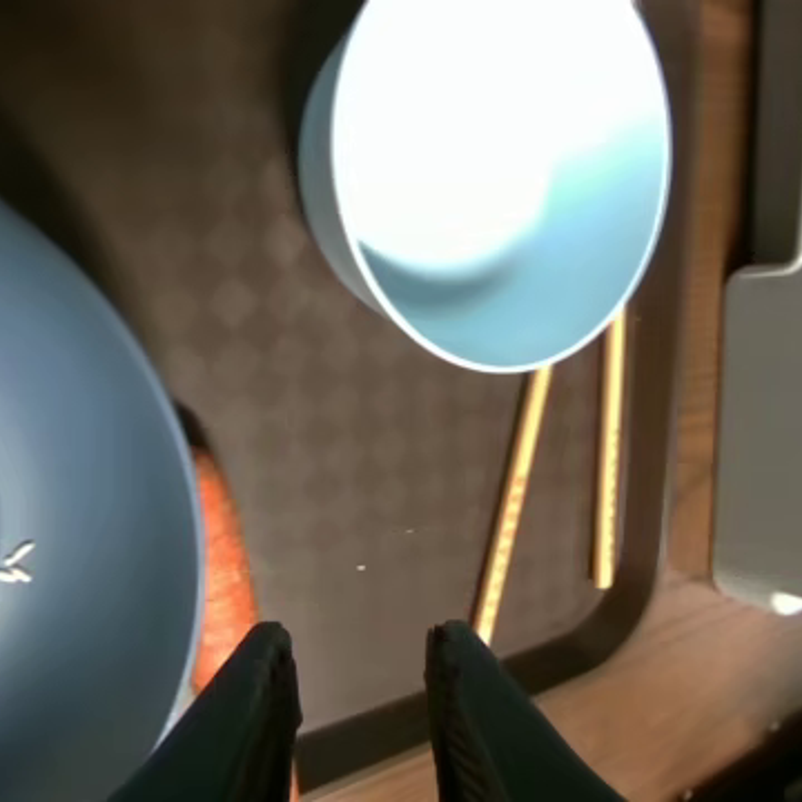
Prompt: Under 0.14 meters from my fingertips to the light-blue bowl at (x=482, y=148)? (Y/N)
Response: N.

